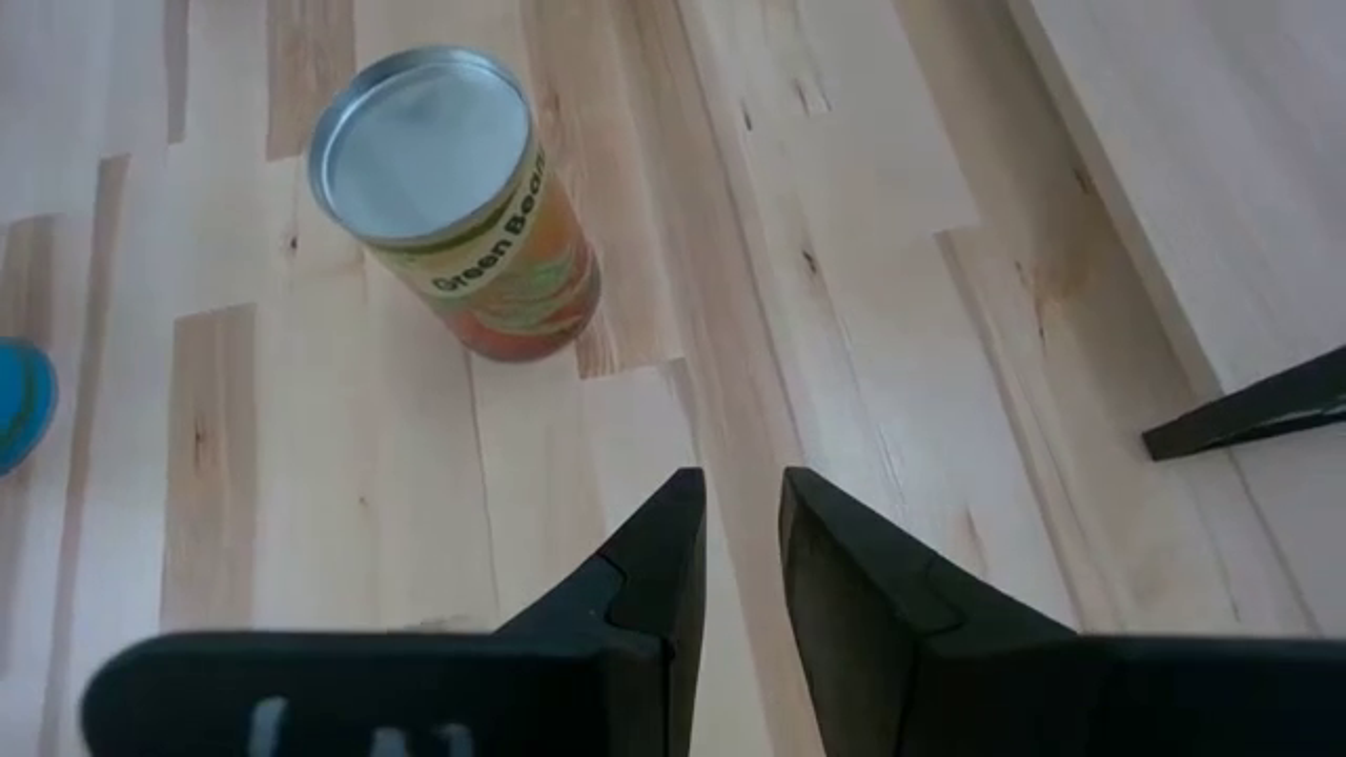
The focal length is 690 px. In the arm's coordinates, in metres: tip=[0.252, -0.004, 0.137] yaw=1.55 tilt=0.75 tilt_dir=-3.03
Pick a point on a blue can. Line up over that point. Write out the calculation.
Blue can: pixel (26, 366)
Going straight down, the gripper lands at: (761, 588)
Offset right in the image: about -0.306 m
Offset up in the image: about 0.090 m
Image right, in the arm's axes = (cos(yaw), sin(yaw)) = (cos(1.55), sin(1.55)) = (0.021, 1.000)
Image up, in the arm's axes = (-sin(yaw), cos(yaw)) = (-1.000, 0.021)
Move = offset right * image right + offset up * image up = -0.306 * (0.021, 1.000) + 0.090 * (-1.000, 0.021) = (-0.096, -0.304) m
Goal = tip + move = (0.252, -0.004) + (-0.096, -0.304) = (0.156, -0.308) m
Distance to move = sqrt((-0.096)^2 + (-0.304)^2) = 0.319 m
Already lined up (within 0.02 m)? 0.319 >= 0.02, so no
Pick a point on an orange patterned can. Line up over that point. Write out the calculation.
Orange patterned can: pixel (432, 177)
Going straight down, the gripper lands at: (761, 588)
Offset right in the image: about -0.087 m
Offset up in the image: about 0.102 m
Image right, in the arm's axes = (cos(yaw), sin(yaw)) = (cos(1.55), sin(1.55)) = (0.021, 1.000)
Image up, in the arm's axes = (-sin(yaw), cos(yaw)) = (-1.000, 0.021)
Move = offset right * image right + offset up * image up = -0.087 * (0.021, 1.000) + 0.102 * (-1.000, 0.021) = (-0.104, -0.085) m
Goal = tip + move = (0.252, -0.004) + (-0.104, -0.085) = (0.148, -0.089) m
Distance to move = sqrt((-0.104)^2 + (-0.085)^2) = 0.134 m
Already lined up (within 0.02 m)? 0.134 >= 0.02, so no
